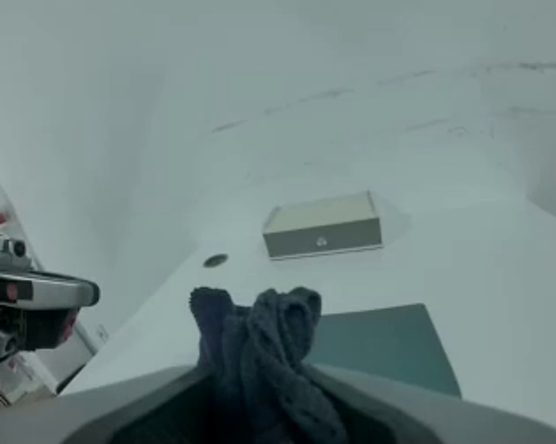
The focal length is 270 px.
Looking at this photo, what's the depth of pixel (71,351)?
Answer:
Approximately 100.3 cm.
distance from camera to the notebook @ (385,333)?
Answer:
Approximately 29.0 cm.
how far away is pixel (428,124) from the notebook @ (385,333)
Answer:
Approximately 43.5 cm.
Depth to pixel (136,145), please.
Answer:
Approximately 66.2 cm.
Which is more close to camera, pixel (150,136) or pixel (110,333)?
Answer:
Pixel (150,136).
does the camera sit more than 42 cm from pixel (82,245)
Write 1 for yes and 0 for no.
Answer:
1
